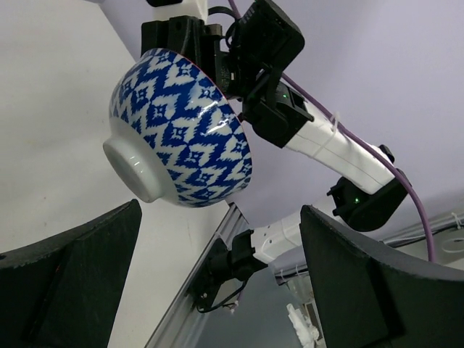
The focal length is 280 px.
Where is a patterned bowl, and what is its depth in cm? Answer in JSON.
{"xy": [176, 146], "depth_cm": 15.6}
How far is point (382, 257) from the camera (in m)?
0.080
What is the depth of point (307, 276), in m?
0.942
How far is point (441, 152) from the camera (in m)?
0.714
